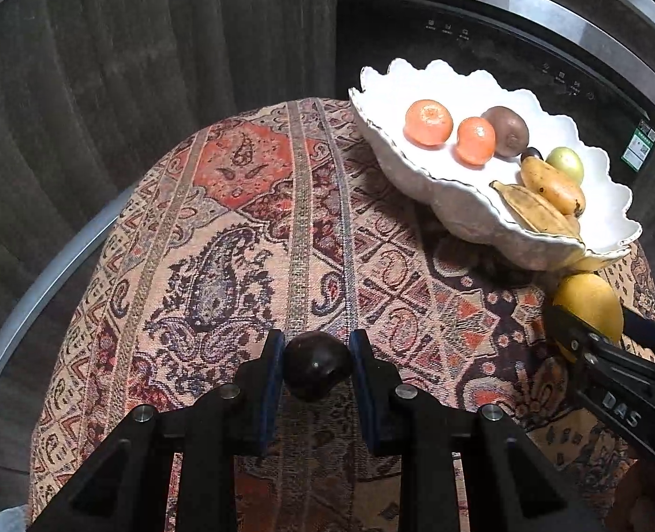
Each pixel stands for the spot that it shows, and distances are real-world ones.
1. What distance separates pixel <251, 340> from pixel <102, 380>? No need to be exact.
about 10 cm
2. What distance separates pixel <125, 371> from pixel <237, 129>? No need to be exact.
about 26 cm
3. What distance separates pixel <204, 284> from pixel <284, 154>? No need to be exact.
about 15 cm
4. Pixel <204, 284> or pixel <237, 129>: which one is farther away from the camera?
pixel <237, 129>
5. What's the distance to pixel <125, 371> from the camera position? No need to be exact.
about 13 cm
